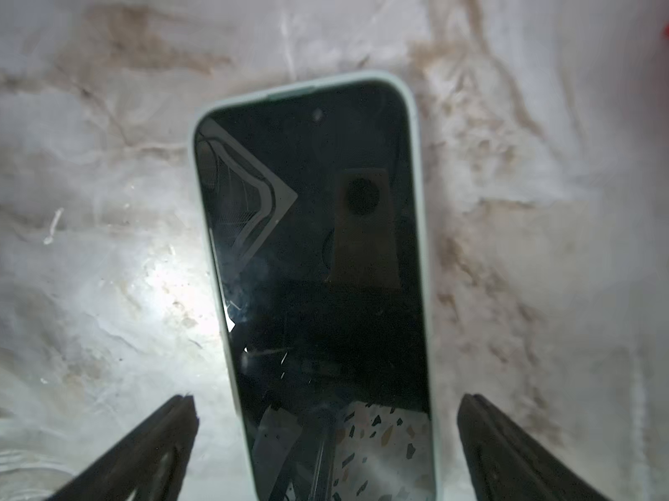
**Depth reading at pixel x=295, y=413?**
109 mm

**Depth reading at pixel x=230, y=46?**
96 mm

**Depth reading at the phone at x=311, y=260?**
98 mm

